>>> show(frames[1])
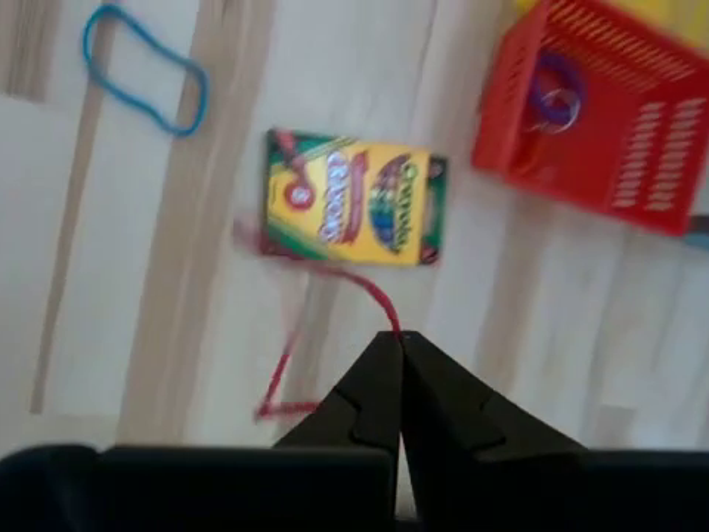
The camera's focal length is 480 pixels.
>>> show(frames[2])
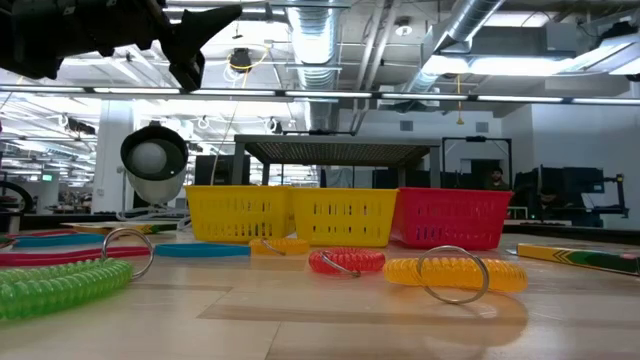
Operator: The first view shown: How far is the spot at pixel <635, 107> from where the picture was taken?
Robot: From the look of it, the spot at pixel <635, 107> is 35.2 centimeters from the camera.
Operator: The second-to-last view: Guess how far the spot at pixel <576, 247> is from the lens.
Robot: The distance from the camera to the spot at pixel <576, 247> is 35.8 centimeters.
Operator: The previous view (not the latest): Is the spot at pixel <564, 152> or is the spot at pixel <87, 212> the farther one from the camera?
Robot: Measured from the camera, the farther of the spot at pixel <564, 152> and the spot at pixel <87, 212> is the spot at pixel <564, 152>.
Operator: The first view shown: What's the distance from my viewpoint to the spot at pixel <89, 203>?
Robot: The distance between the camera and the spot at pixel <89, 203> comes out to 24.5 centimeters.
